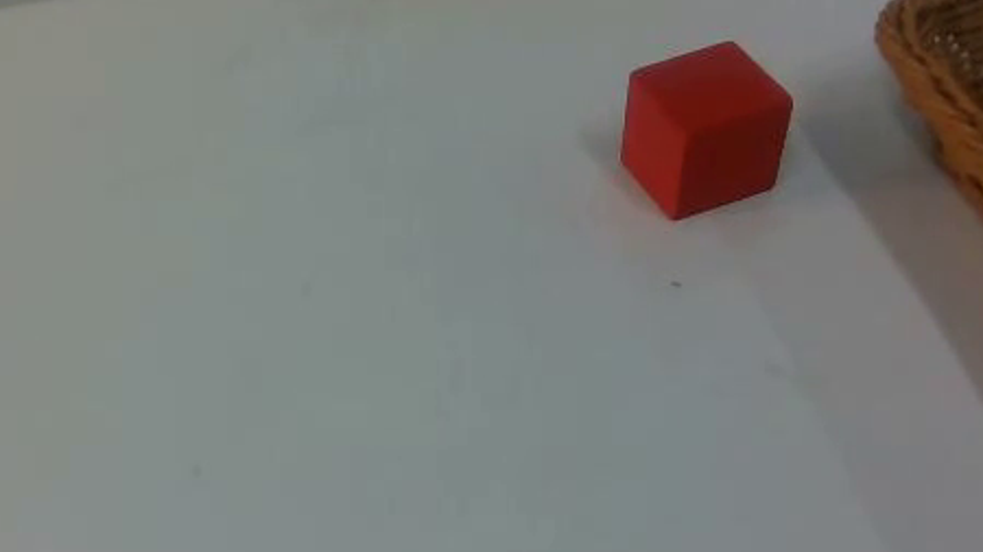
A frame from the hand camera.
<question>How far from the camera would you say the red cube is?</question>
<answer>0.547 m.</answer>
<question>how wide would u say the red cube is</question>
<answer>0.074 m.</answer>
